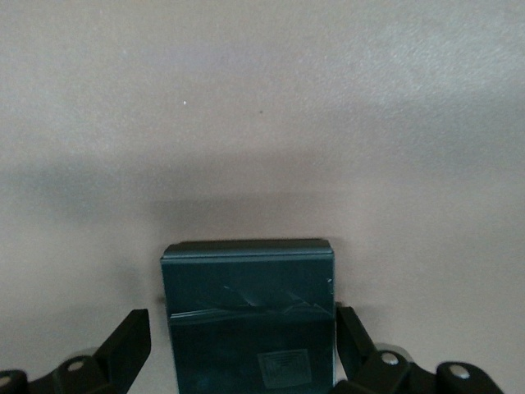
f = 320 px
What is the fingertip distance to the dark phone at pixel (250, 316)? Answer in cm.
3.6 cm.
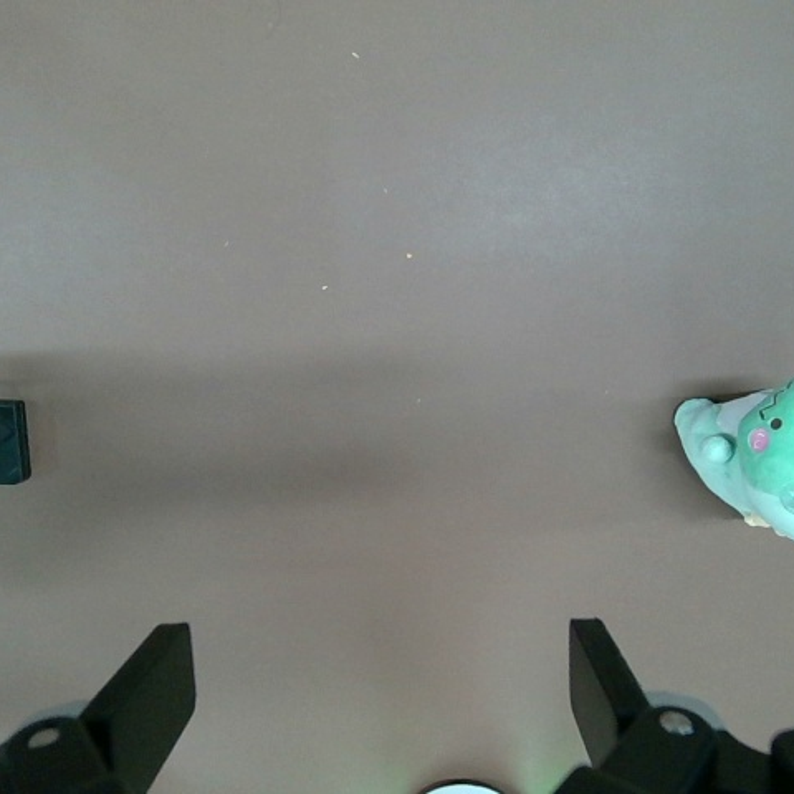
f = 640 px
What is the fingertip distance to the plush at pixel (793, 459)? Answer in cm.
38.5 cm.
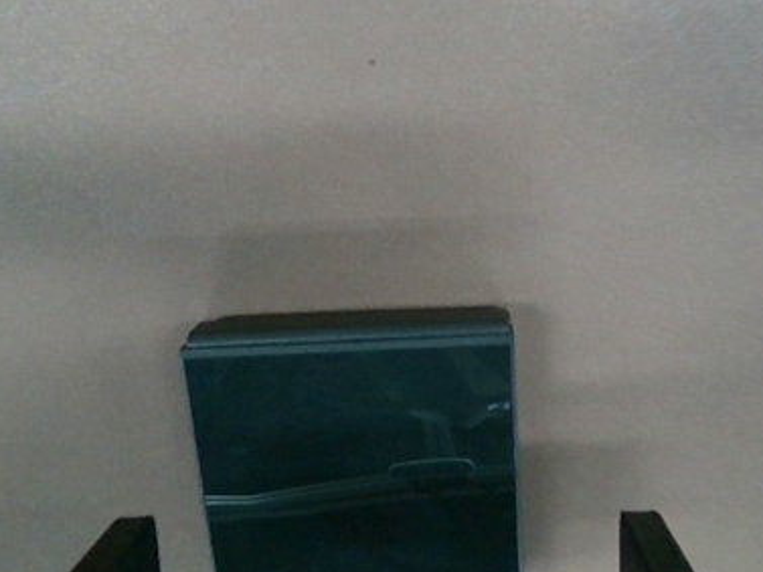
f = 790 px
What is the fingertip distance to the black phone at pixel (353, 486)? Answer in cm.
1.3 cm.
